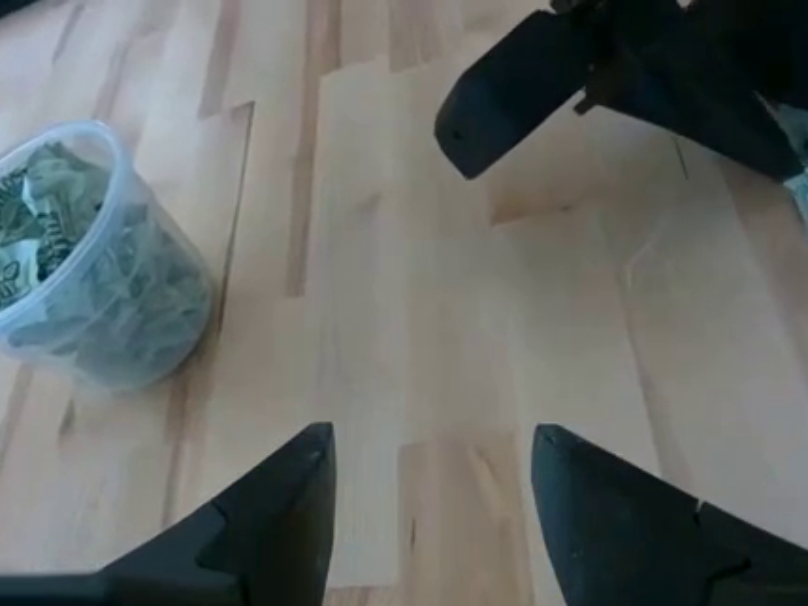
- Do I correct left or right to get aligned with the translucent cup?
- Left
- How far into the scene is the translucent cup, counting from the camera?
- Around 24.0 centimeters
